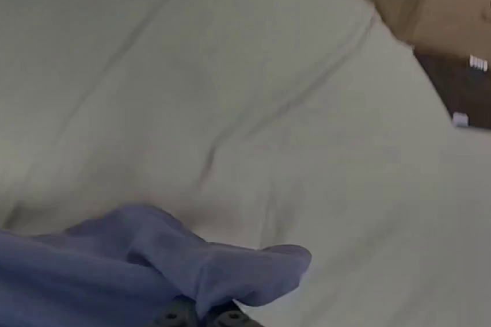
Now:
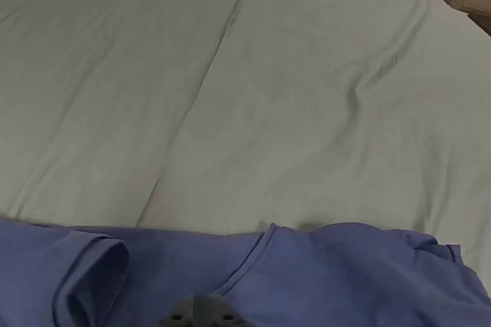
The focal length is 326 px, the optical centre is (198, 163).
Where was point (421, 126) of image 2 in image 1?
[283, 196]
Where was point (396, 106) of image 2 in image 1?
[263, 169]
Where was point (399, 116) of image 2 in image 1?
[261, 181]
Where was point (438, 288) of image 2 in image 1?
out of view
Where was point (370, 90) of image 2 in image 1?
[240, 145]
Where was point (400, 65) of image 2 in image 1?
[292, 115]
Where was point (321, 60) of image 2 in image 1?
[201, 103]
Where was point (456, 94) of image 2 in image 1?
[347, 156]
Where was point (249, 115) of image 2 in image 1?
[102, 164]
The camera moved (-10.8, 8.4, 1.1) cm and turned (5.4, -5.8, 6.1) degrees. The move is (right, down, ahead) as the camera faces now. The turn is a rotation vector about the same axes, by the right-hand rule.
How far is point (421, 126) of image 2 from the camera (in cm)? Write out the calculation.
Match in image 1: (283, 196)
Lens distortion: too large to triangulate
Estimated depth ≈ 27.3 cm
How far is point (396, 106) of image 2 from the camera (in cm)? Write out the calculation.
Match in image 1: (263, 169)
Lens distortion: too large to triangulate
Estimated depth ≈ 29.2 cm
